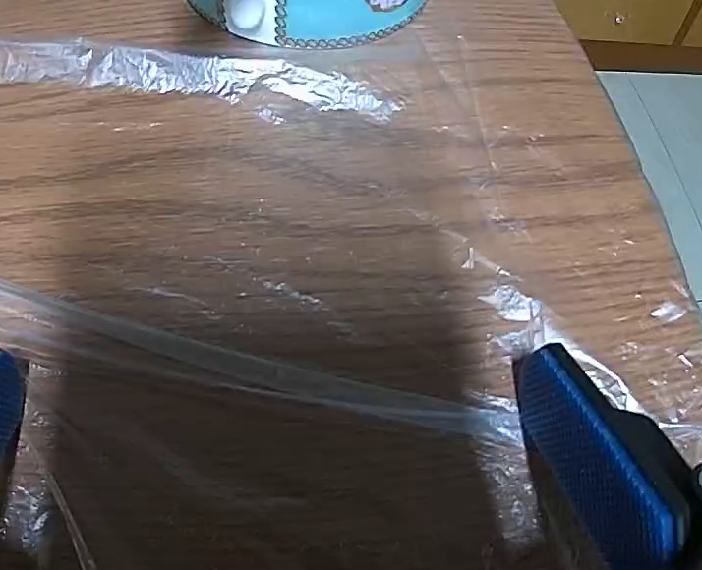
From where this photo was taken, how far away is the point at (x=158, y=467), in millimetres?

106 millimetres, roughly.

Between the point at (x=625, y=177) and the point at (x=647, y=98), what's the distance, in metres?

About 1.350 metres.

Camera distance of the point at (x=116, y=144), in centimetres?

Estimated at 13.6 centimetres.

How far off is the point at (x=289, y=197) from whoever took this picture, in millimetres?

Somewhere near 134 millimetres.

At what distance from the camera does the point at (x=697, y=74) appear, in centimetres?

Close to 134.1 centimetres.

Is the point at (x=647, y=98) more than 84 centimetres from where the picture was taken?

yes

